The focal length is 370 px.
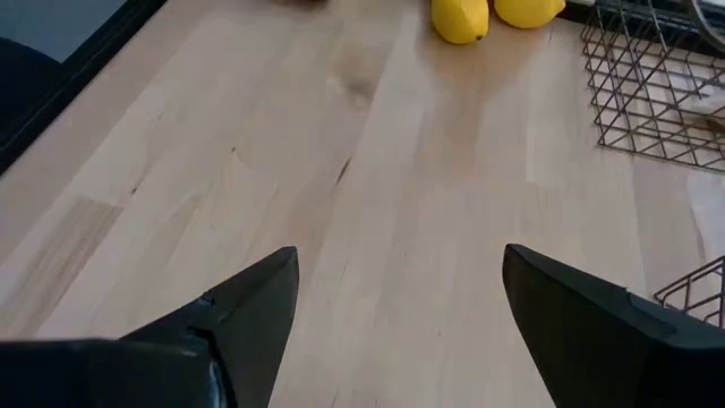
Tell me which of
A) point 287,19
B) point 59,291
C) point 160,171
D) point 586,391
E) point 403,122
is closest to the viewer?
point 586,391

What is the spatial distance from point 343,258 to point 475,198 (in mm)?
115

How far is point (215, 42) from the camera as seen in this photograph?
34.9cm

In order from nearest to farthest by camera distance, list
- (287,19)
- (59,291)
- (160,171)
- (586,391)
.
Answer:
(586,391)
(59,291)
(160,171)
(287,19)

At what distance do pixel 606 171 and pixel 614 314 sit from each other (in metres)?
0.304

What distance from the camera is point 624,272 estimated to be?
267 millimetres

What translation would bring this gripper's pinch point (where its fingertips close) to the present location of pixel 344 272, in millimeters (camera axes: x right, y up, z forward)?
(-21, -27, 138)

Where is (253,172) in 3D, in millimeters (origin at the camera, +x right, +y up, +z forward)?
(-82, 24, 280)

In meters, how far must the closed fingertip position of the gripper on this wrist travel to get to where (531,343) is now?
0.040

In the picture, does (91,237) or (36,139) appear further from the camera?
(36,139)

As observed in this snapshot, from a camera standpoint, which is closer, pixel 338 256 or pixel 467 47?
pixel 338 256

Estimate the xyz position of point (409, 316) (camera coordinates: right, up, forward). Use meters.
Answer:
(0.031, -0.072, 0.236)

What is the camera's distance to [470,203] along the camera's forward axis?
0.933 feet

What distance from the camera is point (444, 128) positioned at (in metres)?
0.321

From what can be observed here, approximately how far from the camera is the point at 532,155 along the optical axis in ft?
1.035

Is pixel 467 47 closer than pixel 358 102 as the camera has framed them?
No

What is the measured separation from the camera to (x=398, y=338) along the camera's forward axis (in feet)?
0.750

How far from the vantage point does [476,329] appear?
0.774ft

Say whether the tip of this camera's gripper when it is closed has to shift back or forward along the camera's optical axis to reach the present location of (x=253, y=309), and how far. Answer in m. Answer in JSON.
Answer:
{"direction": "back", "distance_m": 0.033}

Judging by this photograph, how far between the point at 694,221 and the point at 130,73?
0.492m

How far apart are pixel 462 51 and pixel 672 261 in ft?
0.855

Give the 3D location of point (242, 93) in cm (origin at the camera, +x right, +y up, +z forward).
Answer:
(-10.3, 9.7, 32.0)

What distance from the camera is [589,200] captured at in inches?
11.71

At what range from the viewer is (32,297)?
220mm

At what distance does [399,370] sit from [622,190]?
0.241m

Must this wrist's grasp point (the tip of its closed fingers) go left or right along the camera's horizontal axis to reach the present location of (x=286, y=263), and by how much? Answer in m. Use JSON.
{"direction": "left", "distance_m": 0.030}

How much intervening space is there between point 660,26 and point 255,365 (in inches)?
21.38
